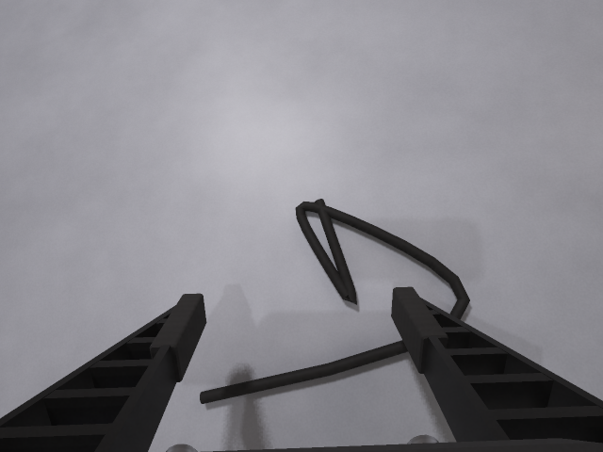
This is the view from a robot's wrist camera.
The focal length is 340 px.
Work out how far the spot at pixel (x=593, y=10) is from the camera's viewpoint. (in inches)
The depth is 6.8 inches.
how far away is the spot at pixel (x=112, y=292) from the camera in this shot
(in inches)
The depth is 6.3 inches.
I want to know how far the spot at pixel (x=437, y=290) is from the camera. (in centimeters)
Close to 13.8 centimeters.
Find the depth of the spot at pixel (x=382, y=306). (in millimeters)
I'd estimate 139 millimeters.
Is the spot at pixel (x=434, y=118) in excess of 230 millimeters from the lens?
nope
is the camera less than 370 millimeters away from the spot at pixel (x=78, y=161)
yep
